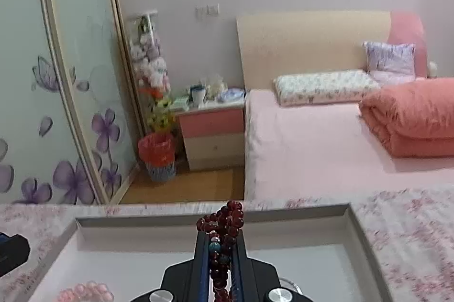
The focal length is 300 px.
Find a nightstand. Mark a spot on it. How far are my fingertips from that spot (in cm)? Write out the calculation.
Where the fingertips would meet: pixel (222, 246), depth: about 12.9 cm
Nightstand: pixel (214, 130), depth: about 197.0 cm
Forward = object depth - fingertip depth = 197.0 - 12.9 = 184.1 cm
Right of the fingertips: about -4.1 cm
Down from the fingertips: about -27.2 cm
Straight-line distance = sqrt(forward^2 + right^2 + down^2) = sqrt(184.1^2 + (-4.1)^2 + (-27.2)^2) = 186.1 cm
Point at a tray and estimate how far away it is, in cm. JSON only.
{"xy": [320, 248], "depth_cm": 27.9}
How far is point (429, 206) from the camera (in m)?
0.299
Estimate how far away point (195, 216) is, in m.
0.316
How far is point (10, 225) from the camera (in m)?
0.399
